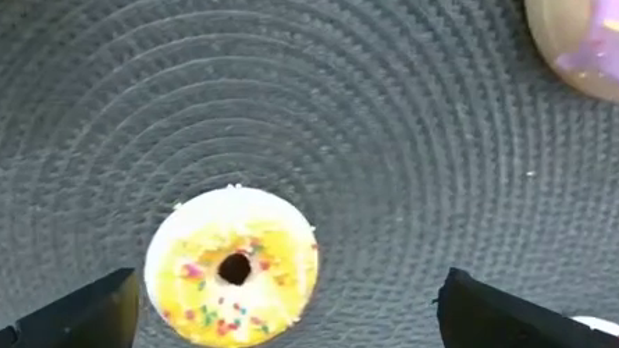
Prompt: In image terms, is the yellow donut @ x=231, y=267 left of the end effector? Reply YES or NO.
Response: YES.

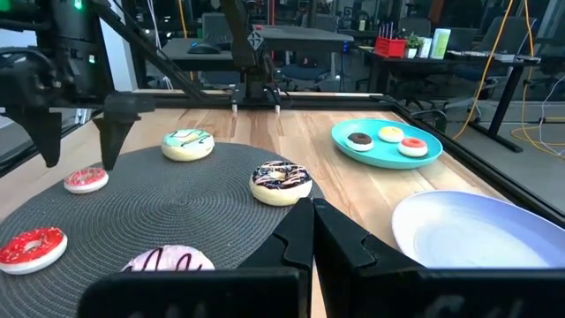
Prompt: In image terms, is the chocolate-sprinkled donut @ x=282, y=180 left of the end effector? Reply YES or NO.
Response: YES.

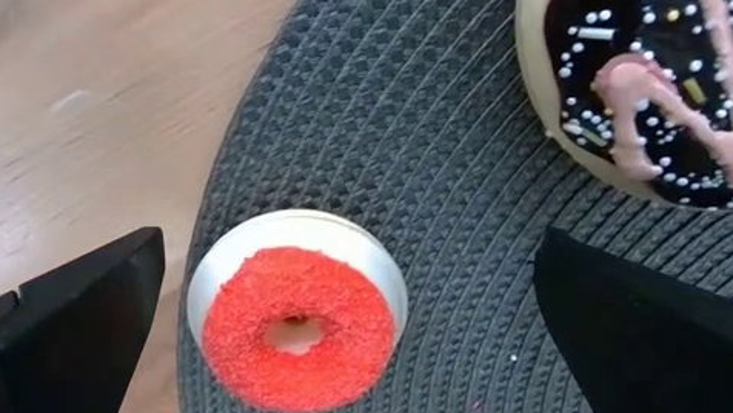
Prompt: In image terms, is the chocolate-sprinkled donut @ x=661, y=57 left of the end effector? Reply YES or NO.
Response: NO.

